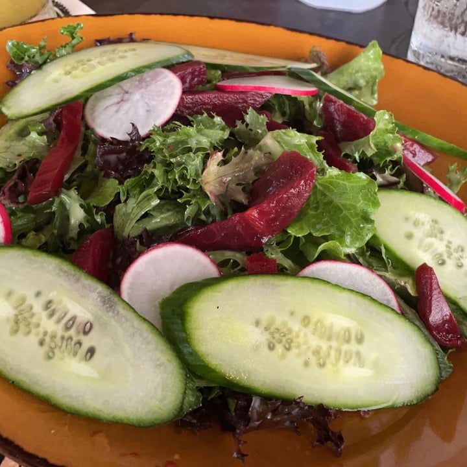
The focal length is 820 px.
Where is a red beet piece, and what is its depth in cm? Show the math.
Location: (263, 208)
Endpoints: (203, 250), (314, 165)
Size in pixels = sqrt((314 - 203)^2 + (250 - 165)^2) = 140 px
Physical size ≈ 5.0 cm
Depth = focal length * physical size / size in pixels = 820 * 5.0 / 140 = 29.3 cm
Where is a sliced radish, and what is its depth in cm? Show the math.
Location: (268, 85)
Endpoints: (216, 83), (317, 89)
Size in pixels = sqrt((317 - 216)^2 + (89 - 83)^2) = 101 px
Physical size ≈ 4.2 cm
Depth = focal length * physical size / size in pixels = 820 * 4.2 / 101 = 34.1 cm
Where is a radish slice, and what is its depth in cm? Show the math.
Location: (163, 276)
Endpoints: (124, 298), (203, 253)
Size in pixels = sqrt((203 - 124)^2 + (298 - 253)^2) = 91 px
Physical size ≈ 3.1 cm
Depth = focal length * physical size / size in pixels = 820 * 3.1 / 91 = 27.9 cm
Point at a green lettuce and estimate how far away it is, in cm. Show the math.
Location: (339, 210)
Endpoints: (296, 236), (375, 182)
Size in pixels = sqrt((375 - 296)^2 + (236 - 182)^2) = 96 px
Physical size ≈ 3.5 cm
Depth = focal length * physical size / size in pixels = 820 * 3.5 / 96 = 29.9 cm
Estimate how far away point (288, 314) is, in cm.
26.3
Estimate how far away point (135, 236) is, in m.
0.298
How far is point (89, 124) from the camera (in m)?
0.323
